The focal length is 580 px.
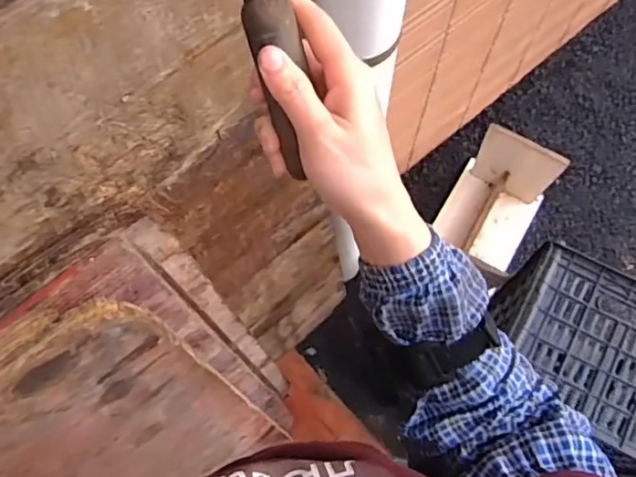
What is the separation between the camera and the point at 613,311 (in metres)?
0.99

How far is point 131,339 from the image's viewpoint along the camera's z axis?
65.1cm

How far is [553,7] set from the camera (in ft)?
4.62

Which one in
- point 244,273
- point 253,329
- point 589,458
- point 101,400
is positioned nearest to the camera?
point 589,458

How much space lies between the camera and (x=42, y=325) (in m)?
0.58

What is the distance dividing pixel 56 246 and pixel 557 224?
129.6cm

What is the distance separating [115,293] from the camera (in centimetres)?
64.3

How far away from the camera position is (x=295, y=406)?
1339 mm

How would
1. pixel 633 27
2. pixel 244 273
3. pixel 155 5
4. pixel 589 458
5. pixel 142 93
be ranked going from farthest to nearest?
1. pixel 633 27
2. pixel 244 273
3. pixel 142 93
4. pixel 155 5
5. pixel 589 458

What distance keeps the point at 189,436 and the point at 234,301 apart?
0.761 feet

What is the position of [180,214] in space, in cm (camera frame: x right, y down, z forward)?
(-17.4, -3.0, 72.9)

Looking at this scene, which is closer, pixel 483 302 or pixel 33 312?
pixel 483 302

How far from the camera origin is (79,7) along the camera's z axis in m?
0.45

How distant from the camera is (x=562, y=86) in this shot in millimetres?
1657

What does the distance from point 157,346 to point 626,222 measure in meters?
1.32

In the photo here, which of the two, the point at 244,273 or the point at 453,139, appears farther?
the point at 453,139

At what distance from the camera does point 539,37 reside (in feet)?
4.98

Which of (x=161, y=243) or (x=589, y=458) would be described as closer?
(x=589, y=458)

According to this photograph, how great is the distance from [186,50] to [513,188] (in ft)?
3.78

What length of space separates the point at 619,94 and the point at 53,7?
1.66 meters

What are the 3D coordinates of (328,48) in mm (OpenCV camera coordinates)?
(6, -105, 318)

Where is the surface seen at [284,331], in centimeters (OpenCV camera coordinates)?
(-7.4, 20.3, 126.5)

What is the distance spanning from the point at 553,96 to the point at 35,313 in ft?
4.96
